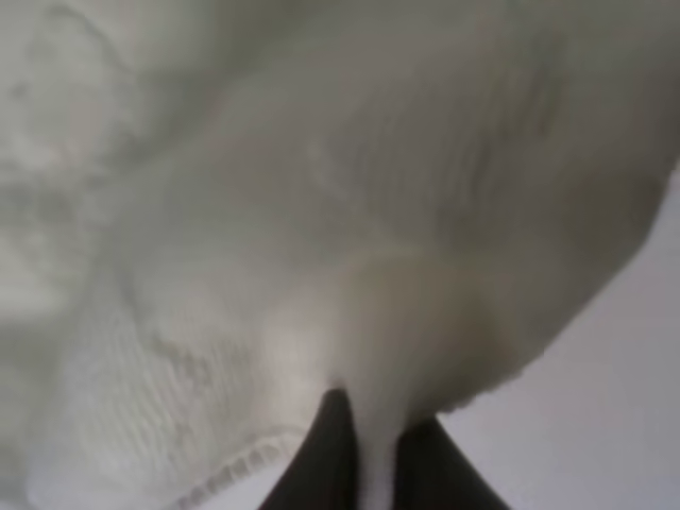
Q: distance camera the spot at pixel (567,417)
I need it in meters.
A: 0.156 meters.
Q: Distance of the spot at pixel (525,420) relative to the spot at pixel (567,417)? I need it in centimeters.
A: 1.0 centimeters.
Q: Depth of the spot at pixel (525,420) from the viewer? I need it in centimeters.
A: 15.8 centimeters.
